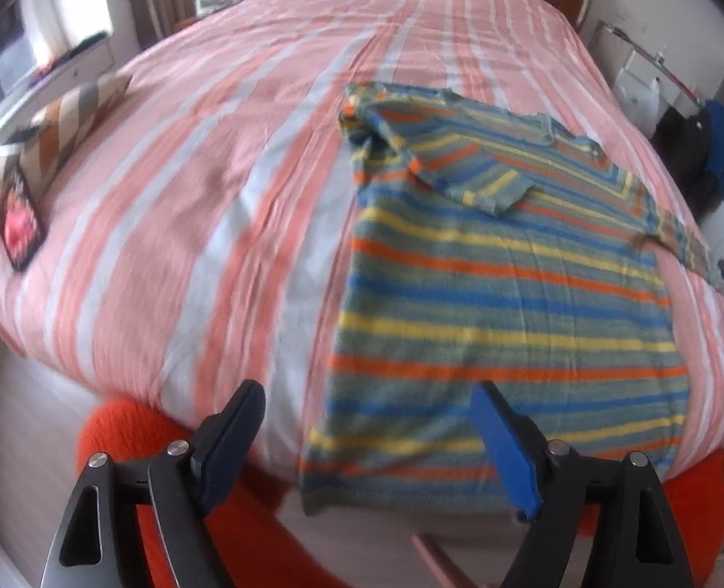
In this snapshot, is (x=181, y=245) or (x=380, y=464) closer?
(x=380, y=464)

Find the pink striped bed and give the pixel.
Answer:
[209,181]

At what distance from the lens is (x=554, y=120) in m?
0.33

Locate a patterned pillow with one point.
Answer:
(64, 121)

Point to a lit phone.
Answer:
(19,226)

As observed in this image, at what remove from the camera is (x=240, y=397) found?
0.09 m

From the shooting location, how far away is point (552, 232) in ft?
0.75

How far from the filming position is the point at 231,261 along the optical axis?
0.657 feet

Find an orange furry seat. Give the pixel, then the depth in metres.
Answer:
(134, 431), 0.145 metres

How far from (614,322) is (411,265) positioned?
0.19 metres

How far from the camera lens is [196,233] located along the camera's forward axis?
0.689 ft

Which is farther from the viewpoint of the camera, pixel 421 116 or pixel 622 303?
pixel 421 116

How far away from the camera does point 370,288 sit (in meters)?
0.19

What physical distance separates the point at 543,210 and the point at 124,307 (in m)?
0.36

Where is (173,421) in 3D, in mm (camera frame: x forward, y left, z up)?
(161, 121, -81)

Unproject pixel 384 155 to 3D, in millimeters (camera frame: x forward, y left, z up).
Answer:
(252, -20, 120)

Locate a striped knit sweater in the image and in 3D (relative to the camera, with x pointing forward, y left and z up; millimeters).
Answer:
(509, 281), at (203, -105, 9)

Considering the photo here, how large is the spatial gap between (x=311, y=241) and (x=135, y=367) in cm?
15.3

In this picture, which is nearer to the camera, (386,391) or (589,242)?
(386,391)

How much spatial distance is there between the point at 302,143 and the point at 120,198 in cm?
19.2

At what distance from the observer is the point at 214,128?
27.7cm

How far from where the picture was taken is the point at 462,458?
0.16 m
